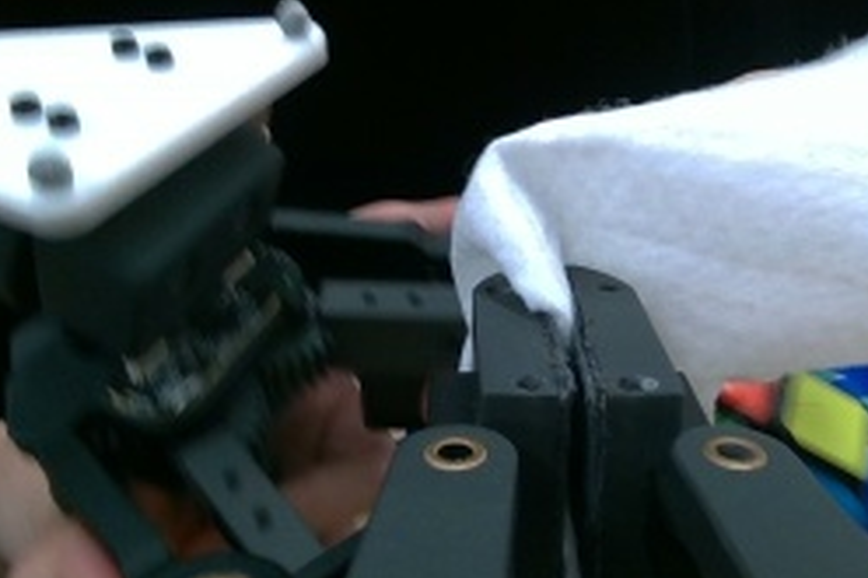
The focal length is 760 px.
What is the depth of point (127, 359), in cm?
13.5
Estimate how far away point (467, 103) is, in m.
1.052
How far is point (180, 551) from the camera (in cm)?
14.8
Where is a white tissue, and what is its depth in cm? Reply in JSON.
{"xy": [817, 204], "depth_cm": 10.1}
